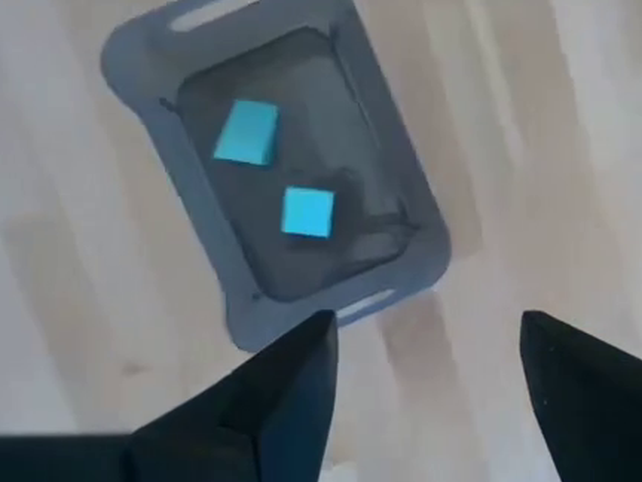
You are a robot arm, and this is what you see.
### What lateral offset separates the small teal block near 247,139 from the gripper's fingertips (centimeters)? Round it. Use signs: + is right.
-10

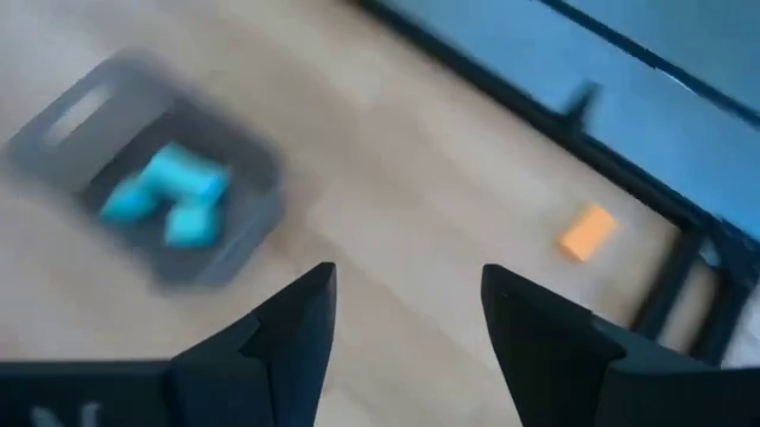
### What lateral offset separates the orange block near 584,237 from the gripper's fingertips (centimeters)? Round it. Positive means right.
19

